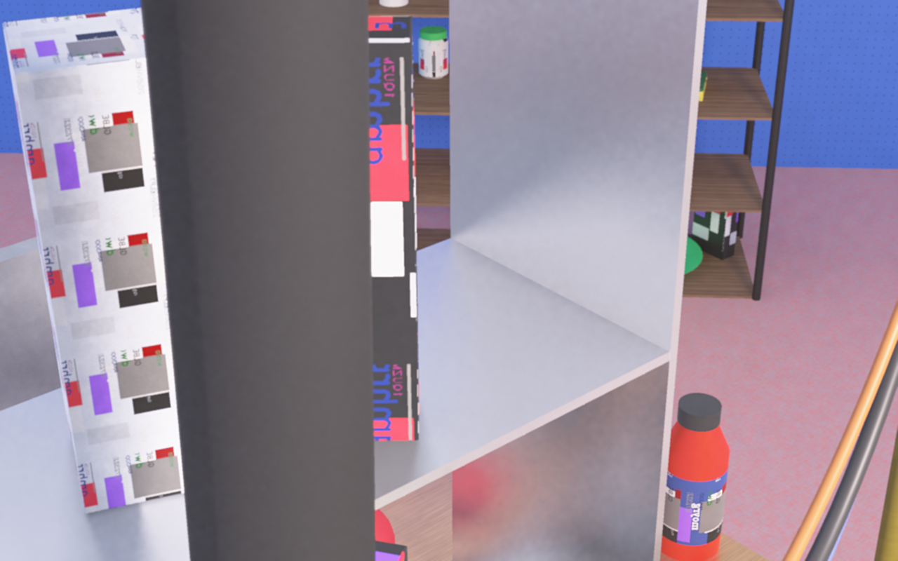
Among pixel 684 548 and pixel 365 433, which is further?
pixel 684 548

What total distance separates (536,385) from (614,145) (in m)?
0.130

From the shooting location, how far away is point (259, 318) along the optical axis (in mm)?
416

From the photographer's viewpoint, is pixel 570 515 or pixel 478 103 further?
pixel 570 515

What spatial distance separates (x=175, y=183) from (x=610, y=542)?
493mm

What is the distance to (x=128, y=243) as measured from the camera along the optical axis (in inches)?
22.29

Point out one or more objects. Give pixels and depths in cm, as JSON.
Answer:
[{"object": "bottle", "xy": [695, 480], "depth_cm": 97.3}]

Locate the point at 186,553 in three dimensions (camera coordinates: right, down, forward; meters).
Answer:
(-0.112, 0.116, 0.593)

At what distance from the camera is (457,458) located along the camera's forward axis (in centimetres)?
65.3

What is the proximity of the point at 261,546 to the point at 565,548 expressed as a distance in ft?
1.448

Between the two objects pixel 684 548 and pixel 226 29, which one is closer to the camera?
pixel 226 29

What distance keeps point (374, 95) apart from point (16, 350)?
22.04 inches

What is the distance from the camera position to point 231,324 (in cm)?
41.8

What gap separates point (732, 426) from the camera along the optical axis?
7.963ft

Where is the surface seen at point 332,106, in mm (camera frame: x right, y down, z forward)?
(-33, -49, 396)

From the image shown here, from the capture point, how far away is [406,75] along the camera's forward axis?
1.899ft

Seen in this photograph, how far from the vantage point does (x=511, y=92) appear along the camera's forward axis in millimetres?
770

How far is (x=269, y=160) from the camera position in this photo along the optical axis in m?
0.394
